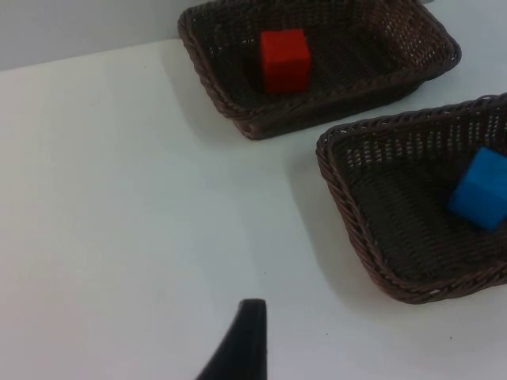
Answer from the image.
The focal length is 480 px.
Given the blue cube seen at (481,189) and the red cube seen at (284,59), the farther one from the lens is the red cube.
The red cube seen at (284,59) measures 53 mm across.
